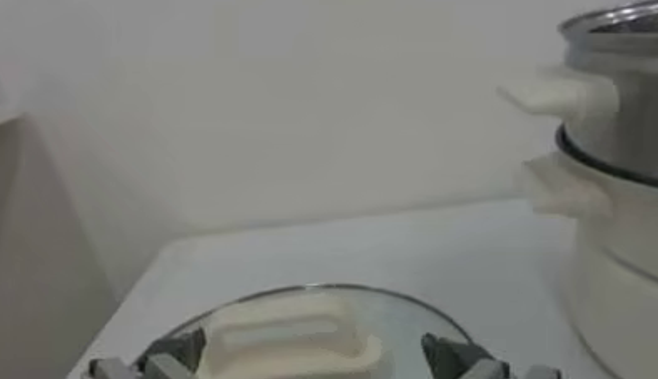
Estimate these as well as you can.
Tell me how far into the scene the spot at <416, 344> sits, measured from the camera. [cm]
43.1 cm
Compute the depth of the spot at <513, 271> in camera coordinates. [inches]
20.3 in
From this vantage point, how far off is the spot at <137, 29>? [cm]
64.5 cm
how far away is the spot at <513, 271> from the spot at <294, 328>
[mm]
241 mm
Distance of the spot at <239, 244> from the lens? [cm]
67.0 cm
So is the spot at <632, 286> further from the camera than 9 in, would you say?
yes
